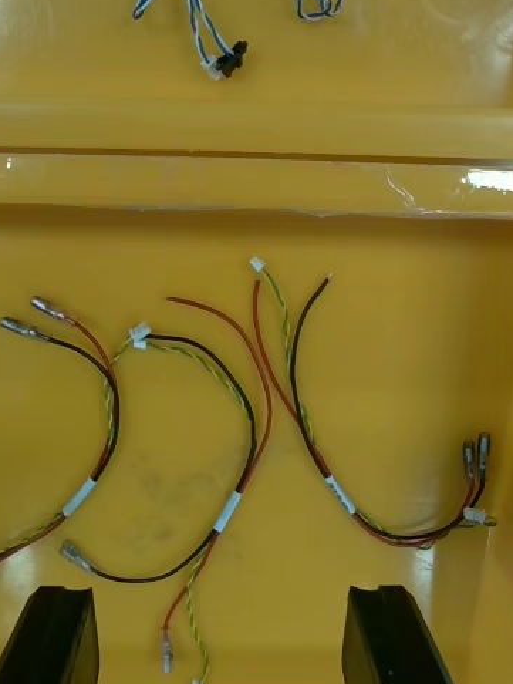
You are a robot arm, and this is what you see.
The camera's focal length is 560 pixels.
Which is closer to the camera if you compare the point at column 400, row 229 and the point at column 282, row 653? Tell me briefly.
I'd say the point at column 400, row 229.
How much extra distance from the camera does the point at column 360, row 560 have compared with the point at column 198, row 195? Roughly is fine. Tell me briefly.
Around 0.11 m deeper.
Estimate the camera's range to the point at column 296, row 644. Roughly is fine. Tell me briefly.
I'd estimate 0.30 m.
